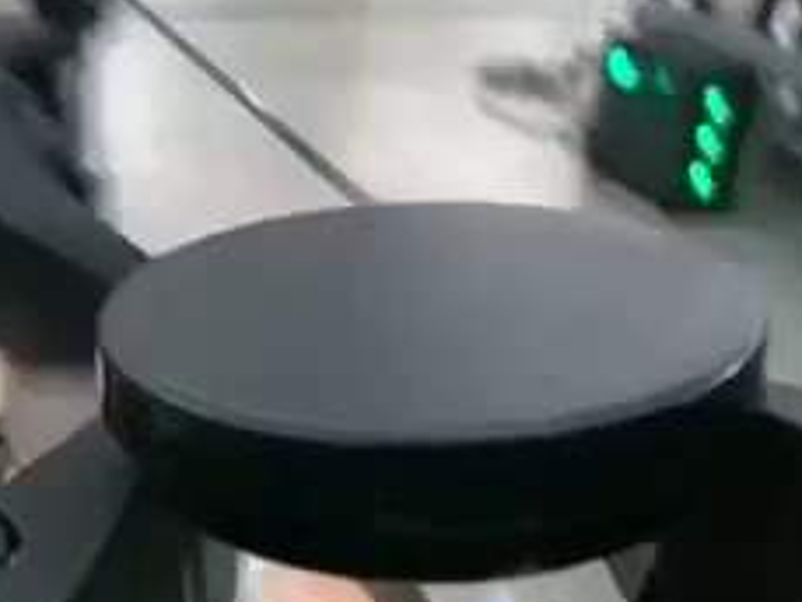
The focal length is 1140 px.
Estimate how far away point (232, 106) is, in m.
4.09
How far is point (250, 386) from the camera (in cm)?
7.6
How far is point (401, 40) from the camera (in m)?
4.91
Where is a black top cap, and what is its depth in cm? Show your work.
Pixel: (425, 379)
Endpoints: (106, 392), (758, 392)
Span in the image = 758 - 106 = 652 px
True span ≈ 4.5 cm
Distance from the camera = focal length * true span / span in the image = 1140 * 4.5 / 652 = 7.9 cm
